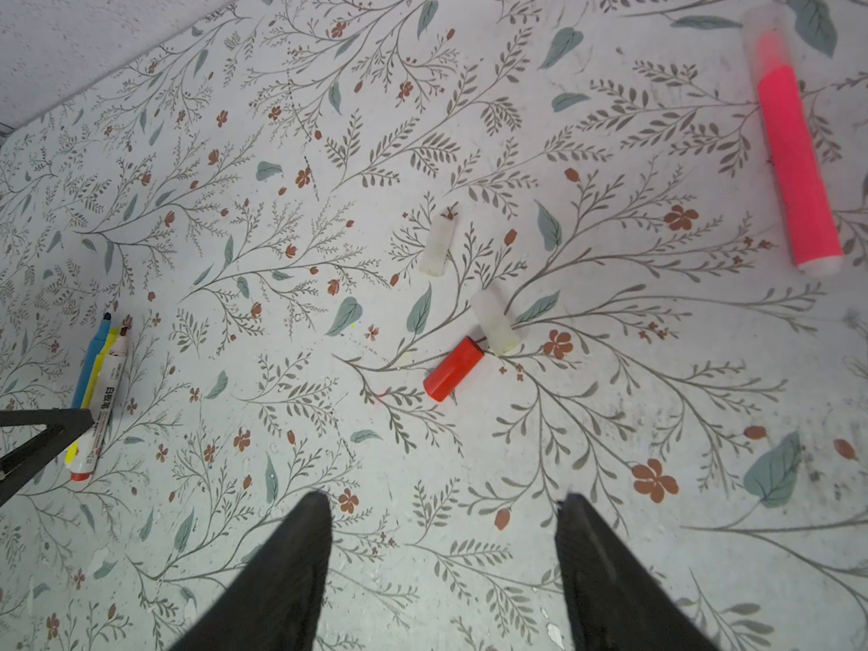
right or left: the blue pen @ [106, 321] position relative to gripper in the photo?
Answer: Left.
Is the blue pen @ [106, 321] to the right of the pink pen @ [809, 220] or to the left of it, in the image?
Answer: Left.
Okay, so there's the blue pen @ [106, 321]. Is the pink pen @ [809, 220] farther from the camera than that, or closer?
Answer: Closer.
